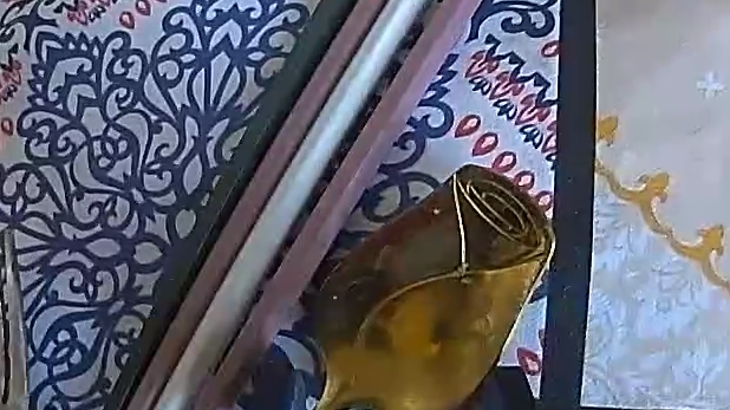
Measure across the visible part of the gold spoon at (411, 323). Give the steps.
True span ≈ 4.7 cm
Opposite edges: (321, 388), (549, 225)
Apparent span = √((549 − 321)² + (388 − 225)²) = 280 px
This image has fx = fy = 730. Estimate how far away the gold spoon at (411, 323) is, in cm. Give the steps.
Distance = focal length × true span ÷ apparent span = 730 × 4.7 ÷ 280 = 12.3 cm
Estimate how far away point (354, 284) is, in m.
0.120
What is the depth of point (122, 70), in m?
0.166
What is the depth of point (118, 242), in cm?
15.0
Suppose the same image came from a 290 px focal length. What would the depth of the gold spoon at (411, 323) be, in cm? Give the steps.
Distance = focal length × true span ÷ apparent span = 290 × 4.7 ÷ 280 = 4.9 cm
